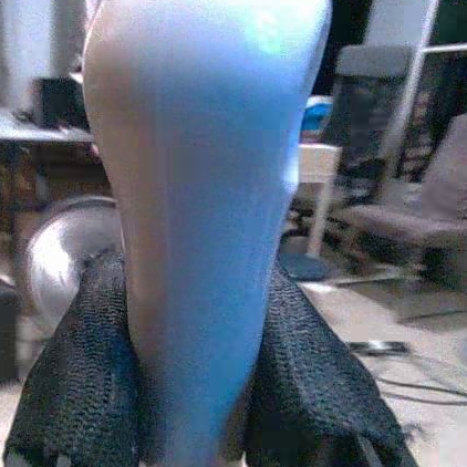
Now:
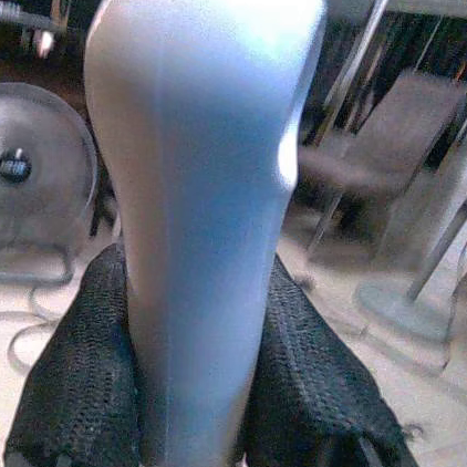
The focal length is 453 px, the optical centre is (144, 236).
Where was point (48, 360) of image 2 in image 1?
on the gripper
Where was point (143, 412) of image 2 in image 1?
on the gripper
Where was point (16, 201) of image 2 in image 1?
hidden
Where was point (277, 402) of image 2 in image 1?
on the gripper
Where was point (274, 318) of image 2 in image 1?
on the gripper
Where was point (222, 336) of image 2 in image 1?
moved
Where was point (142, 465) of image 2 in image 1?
on the gripper
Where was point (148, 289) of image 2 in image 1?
on the gripper
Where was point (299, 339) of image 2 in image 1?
on the gripper
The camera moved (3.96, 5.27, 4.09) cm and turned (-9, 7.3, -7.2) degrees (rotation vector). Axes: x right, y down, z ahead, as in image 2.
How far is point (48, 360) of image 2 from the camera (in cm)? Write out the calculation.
Same point in image 1: it moves with the camera, so can't triangulate
Estimated depth ≈ 6.4 cm
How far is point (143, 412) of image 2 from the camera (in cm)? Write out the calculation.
Same point in image 1: it moves with the camera, so can't triangulate
Estimated depth ≈ 6.7 cm
